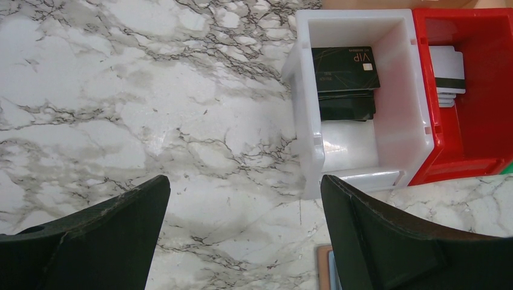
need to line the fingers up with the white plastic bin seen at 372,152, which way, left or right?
right
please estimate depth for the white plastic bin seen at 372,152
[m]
0.318 m
